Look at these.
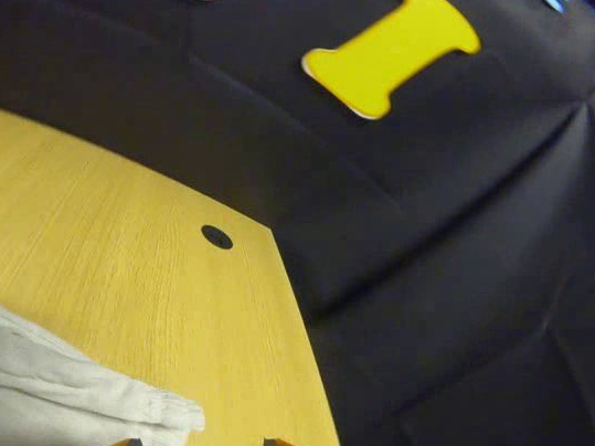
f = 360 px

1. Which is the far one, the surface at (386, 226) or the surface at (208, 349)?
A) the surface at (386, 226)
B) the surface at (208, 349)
A
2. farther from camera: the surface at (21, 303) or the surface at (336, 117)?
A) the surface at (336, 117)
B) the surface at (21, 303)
A
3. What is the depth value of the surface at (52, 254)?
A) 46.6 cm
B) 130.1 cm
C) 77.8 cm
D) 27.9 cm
D
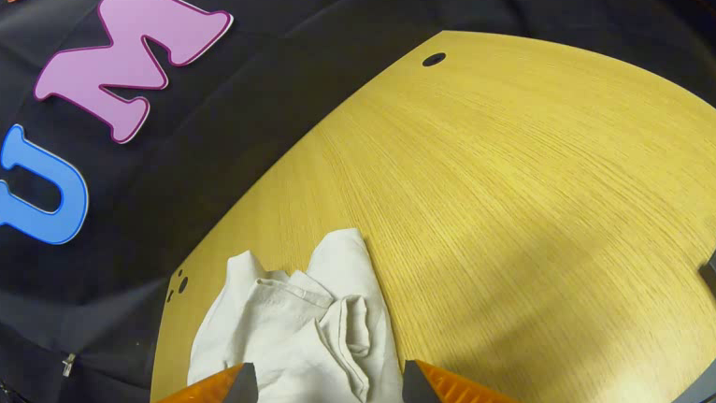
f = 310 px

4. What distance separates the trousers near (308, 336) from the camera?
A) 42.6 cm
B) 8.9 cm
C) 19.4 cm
C
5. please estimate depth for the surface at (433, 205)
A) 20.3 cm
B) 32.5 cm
B
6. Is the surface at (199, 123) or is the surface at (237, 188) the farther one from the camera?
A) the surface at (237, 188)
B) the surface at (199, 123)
A
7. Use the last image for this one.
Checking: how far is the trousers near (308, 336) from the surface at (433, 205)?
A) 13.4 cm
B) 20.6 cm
B
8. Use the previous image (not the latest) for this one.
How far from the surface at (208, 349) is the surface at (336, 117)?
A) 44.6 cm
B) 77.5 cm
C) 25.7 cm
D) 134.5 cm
A
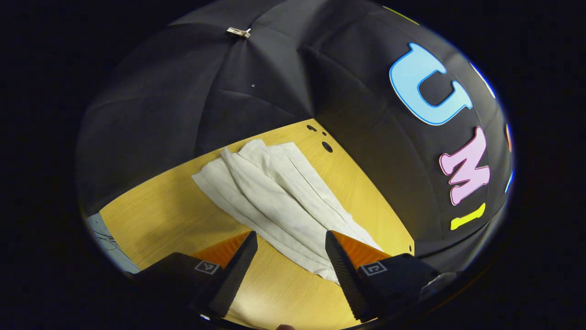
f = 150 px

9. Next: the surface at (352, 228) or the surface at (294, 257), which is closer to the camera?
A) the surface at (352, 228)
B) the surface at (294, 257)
B
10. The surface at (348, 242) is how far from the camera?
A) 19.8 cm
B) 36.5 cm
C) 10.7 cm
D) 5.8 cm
C
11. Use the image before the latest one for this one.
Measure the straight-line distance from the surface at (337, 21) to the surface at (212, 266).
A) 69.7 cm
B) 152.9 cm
A
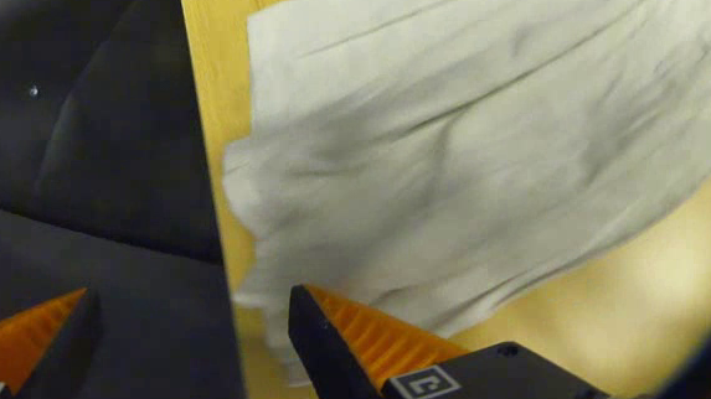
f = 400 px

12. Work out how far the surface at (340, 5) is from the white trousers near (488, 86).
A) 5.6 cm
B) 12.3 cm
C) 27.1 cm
B
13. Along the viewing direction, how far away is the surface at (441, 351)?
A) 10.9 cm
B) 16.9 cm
A
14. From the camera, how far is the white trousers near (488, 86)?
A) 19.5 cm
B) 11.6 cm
A
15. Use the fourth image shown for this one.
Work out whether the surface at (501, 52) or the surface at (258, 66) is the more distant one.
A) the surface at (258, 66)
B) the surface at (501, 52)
A
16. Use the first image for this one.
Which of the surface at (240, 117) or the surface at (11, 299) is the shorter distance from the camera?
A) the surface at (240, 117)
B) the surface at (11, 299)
B
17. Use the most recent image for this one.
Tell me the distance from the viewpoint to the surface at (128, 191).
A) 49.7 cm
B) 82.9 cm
A
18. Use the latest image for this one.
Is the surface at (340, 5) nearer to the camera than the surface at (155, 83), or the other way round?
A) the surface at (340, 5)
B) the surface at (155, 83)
A
